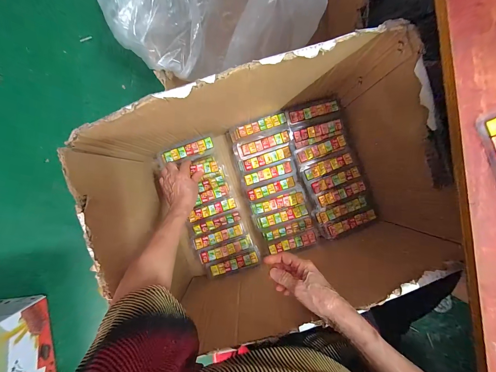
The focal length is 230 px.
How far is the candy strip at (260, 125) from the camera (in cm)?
55.9
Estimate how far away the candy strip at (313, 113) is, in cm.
55.8
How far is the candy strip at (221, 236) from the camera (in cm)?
58.0
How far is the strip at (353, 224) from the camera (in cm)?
56.4
